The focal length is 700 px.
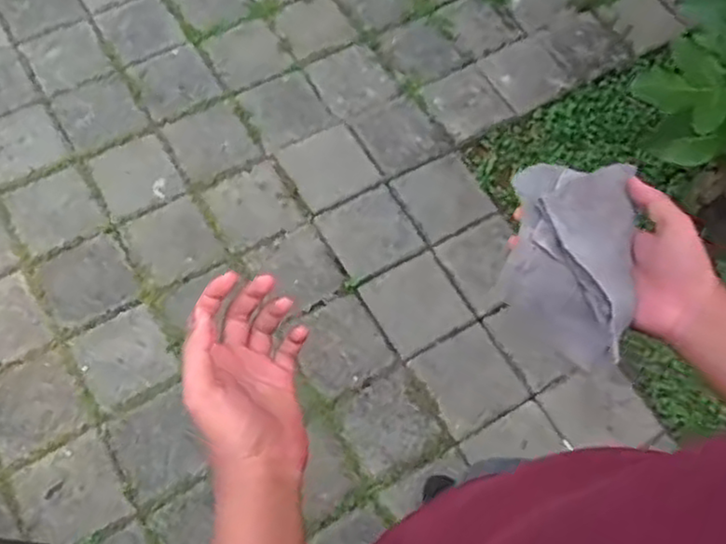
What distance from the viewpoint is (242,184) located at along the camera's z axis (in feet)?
5.907

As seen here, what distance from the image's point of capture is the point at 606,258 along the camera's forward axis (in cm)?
60.0

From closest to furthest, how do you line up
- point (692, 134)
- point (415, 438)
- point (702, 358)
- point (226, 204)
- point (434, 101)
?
point (702, 358) → point (692, 134) → point (415, 438) → point (226, 204) → point (434, 101)

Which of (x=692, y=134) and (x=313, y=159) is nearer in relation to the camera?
(x=692, y=134)

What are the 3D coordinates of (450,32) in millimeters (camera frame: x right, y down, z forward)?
(253, -696, 2052)

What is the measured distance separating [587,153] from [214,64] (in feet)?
3.461

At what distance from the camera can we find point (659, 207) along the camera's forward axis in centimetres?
60.4

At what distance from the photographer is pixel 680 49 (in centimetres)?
127.9

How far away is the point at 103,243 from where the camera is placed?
1688 millimetres

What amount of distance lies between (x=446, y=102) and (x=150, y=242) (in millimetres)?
898

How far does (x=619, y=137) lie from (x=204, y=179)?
1136 mm

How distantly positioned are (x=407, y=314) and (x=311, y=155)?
1.604ft

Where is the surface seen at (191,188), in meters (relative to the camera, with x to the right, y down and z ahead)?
(-0.439, -0.214, 1.794)

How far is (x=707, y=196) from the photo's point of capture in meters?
1.729

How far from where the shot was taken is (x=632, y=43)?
2092 millimetres

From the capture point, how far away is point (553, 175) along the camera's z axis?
66.8cm

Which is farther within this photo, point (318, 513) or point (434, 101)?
point (434, 101)

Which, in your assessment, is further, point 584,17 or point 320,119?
point 584,17

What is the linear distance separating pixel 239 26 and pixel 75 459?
1256 mm

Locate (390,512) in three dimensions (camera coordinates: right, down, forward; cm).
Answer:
(5.8, 50.1, 146.7)

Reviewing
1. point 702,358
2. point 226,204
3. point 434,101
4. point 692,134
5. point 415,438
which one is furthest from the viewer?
point 434,101

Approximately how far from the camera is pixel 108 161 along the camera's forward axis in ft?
5.723

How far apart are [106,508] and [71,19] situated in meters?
1.367
